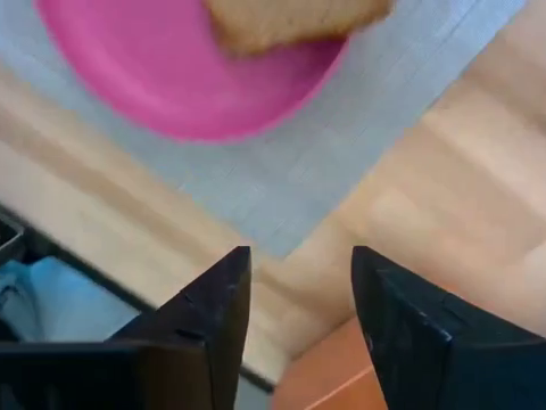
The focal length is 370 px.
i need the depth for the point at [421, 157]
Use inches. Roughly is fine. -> 9
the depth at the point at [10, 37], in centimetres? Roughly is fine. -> 26
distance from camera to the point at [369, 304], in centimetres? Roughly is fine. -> 9
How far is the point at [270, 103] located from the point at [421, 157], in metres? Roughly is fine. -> 0.10
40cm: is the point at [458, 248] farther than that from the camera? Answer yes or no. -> No.
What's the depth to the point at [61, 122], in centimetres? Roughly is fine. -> 28
